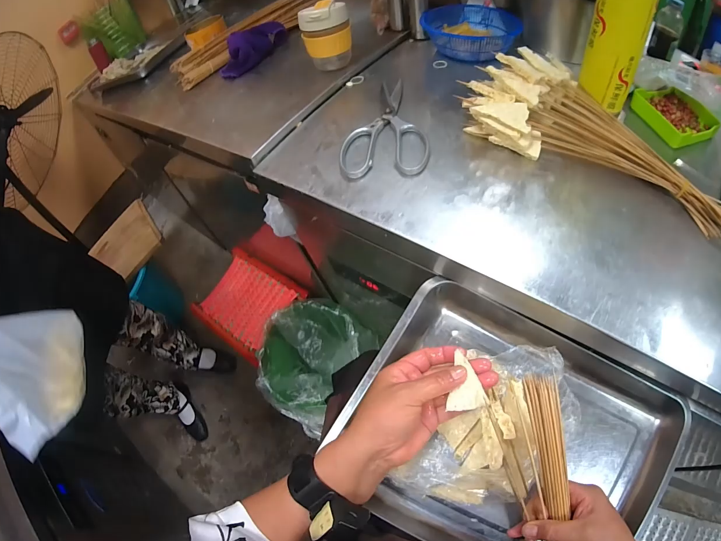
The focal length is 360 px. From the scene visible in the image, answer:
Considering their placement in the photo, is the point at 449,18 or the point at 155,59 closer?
the point at 449,18

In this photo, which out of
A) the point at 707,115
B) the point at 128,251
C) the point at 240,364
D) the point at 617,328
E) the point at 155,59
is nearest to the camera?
the point at 617,328

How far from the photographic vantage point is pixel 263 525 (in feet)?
0.852

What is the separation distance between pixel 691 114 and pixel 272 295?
41.62 inches

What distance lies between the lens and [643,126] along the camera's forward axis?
1.333ft

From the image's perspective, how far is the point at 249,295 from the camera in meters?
0.972

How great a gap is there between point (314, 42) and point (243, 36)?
10.24 inches

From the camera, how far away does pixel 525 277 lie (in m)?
0.326

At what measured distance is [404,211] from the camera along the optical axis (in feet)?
1.293

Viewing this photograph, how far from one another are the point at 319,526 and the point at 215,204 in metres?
1.165

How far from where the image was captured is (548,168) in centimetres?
38.8

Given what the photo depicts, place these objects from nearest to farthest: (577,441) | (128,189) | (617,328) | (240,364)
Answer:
(617,328) → (577,441) → (240,364) → (128,189)

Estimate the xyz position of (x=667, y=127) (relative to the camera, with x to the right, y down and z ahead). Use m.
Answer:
(0.458, -0.227, 0.363)

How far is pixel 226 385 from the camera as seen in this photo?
46.41 inches

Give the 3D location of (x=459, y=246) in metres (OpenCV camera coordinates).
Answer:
(0.101, -0.025, 0.357)

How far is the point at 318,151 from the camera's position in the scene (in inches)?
18.77

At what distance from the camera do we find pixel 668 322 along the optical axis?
263mm

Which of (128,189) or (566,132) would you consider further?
(128,189)

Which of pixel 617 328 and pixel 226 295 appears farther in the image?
pixel 226 295

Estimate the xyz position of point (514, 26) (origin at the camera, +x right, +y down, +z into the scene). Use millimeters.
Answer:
(288, -498, 550)

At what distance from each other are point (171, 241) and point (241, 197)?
61.5 centimetres

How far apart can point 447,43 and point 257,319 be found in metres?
0.785

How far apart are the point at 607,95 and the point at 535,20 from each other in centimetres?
24.5
